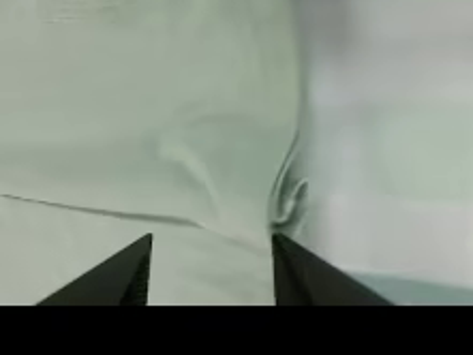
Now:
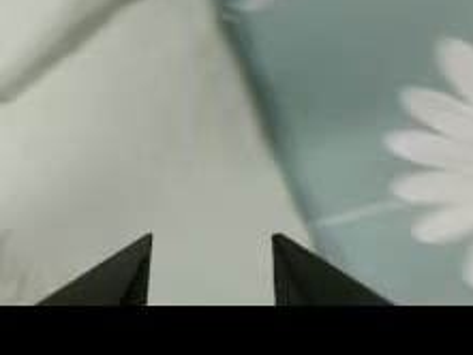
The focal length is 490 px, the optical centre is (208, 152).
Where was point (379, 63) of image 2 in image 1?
out of view
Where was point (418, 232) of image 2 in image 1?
out of view
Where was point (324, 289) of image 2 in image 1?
on the gripper
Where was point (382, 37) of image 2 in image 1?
out of view
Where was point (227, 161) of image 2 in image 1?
out of view
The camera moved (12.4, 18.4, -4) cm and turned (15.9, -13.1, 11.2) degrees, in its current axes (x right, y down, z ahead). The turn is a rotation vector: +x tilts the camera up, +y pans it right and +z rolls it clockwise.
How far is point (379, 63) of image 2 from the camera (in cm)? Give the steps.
Match in image 1: out of view, so can't triangulate
Estimated depth ~ 20.4 cm
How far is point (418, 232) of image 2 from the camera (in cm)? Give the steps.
Match in image 1: out of view, so can't triangulate
Estimated depth ~ 21.6 cm
